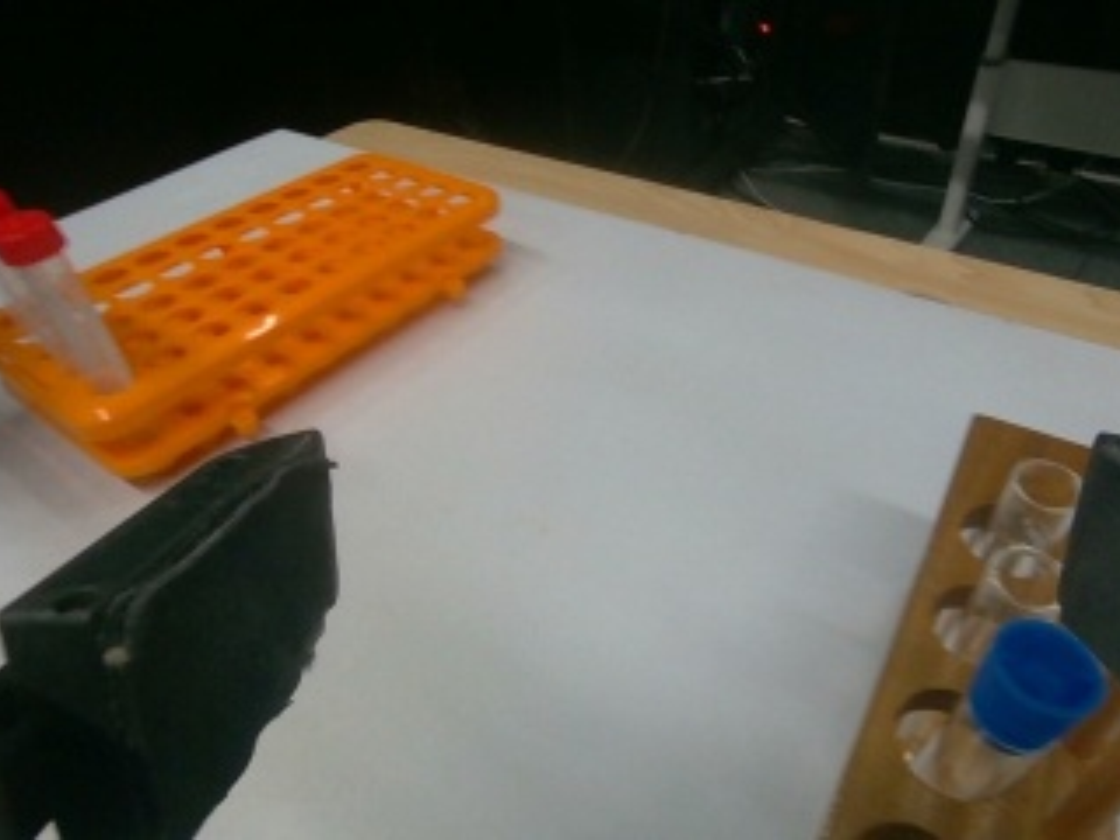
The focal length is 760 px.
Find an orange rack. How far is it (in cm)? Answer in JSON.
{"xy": [239, 302], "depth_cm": 35.2}
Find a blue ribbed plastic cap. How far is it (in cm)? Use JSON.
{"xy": [1037, 687], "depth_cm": 11.6}
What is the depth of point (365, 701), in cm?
25.1
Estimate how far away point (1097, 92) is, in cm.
141.9
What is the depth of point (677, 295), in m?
0.432
